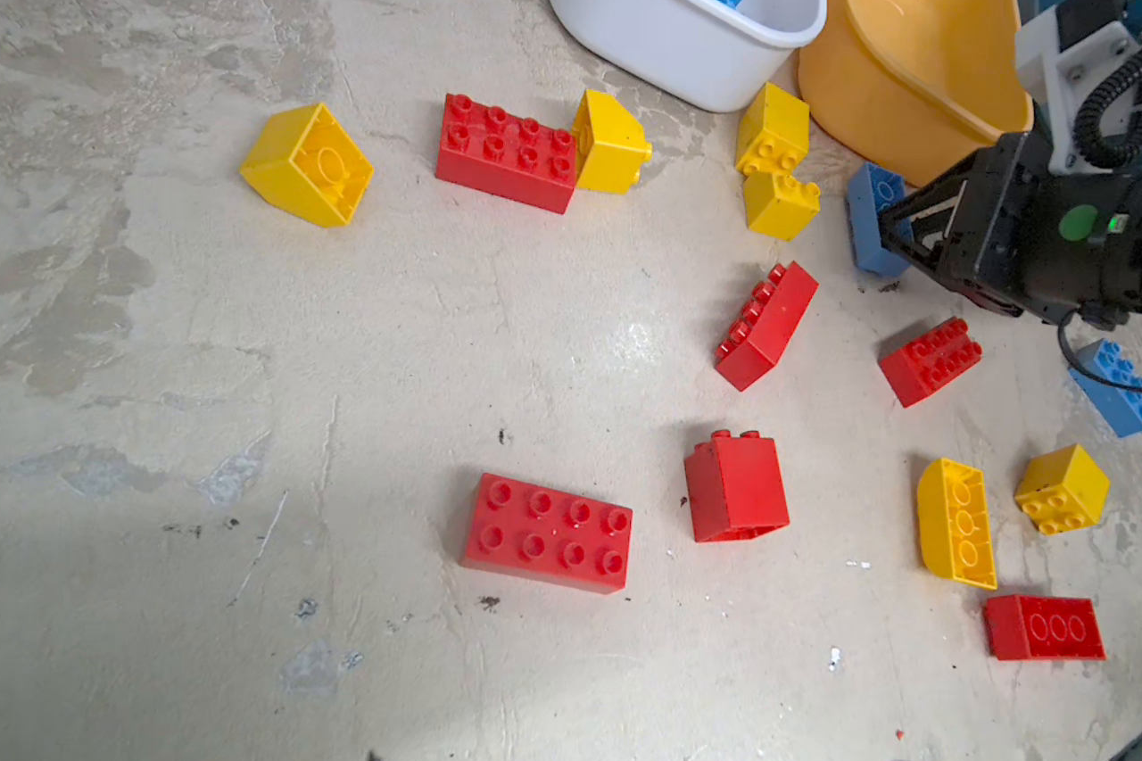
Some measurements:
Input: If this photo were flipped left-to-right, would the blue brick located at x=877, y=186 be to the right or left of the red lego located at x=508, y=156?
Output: Left
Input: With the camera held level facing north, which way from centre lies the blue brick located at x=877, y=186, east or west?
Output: East
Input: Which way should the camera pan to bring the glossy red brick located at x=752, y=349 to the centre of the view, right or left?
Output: Right
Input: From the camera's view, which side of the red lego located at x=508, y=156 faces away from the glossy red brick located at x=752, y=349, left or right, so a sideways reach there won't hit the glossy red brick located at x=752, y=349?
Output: Left
